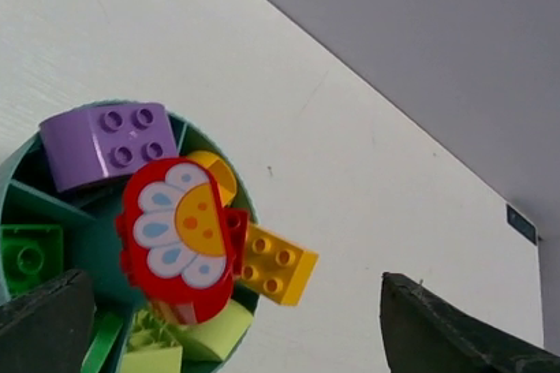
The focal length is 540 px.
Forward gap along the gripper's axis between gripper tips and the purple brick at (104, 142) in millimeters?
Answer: 90 millimetres
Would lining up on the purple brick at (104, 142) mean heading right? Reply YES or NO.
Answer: NO
